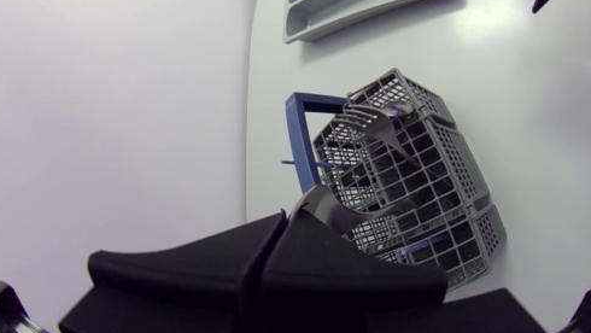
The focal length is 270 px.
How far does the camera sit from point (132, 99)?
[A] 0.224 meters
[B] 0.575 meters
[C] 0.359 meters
[B] 0.575 meters
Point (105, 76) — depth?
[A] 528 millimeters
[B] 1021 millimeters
[A] 528 millimeters
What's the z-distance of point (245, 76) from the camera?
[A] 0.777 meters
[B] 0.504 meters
[A] 0.777 meters
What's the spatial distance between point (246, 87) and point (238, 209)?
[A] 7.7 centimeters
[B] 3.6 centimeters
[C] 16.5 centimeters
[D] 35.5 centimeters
[D] 35.5 centimeters
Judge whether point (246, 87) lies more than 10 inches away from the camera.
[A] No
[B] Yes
[B] Yes
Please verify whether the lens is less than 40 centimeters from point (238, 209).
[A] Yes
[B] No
[B] No
